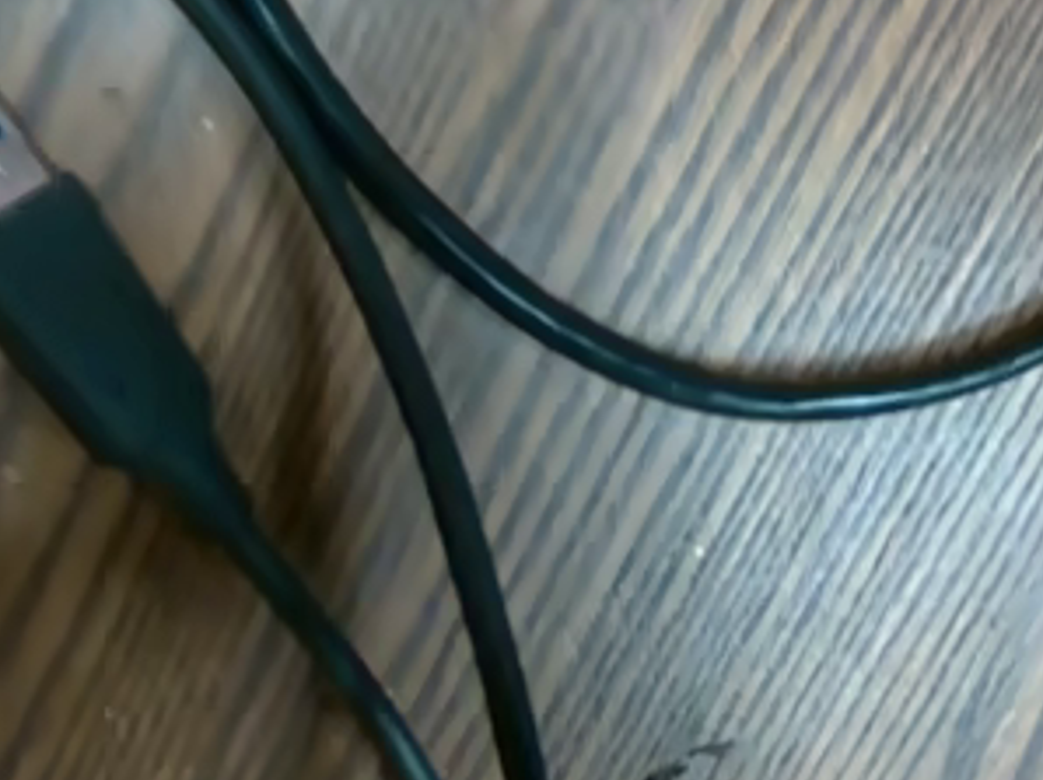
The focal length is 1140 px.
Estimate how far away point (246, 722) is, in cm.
12.9
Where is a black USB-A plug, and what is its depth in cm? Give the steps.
Position in the image: (36, 267)
Edge pixels: (4, 349), (125, 249)
Apparent size = sqrt((125 - 4)^2 + (349 - 249)^2) = 157 px
Actual size: about 1.5 cm
Distance from the camera = focal length * actual size / apparent size = 1140 * 1.5 / 157 = 10.9 cm
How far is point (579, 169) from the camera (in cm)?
12.2
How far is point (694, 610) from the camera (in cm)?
13.9
